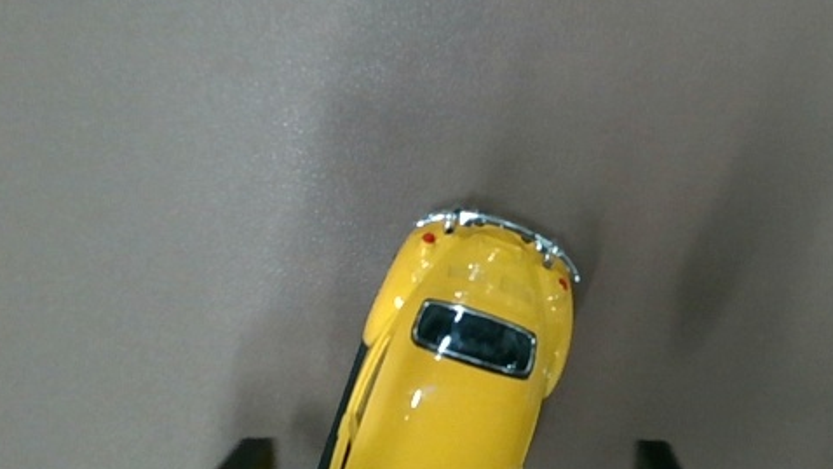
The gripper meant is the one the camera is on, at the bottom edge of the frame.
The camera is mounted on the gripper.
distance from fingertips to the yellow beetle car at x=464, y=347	45 mm
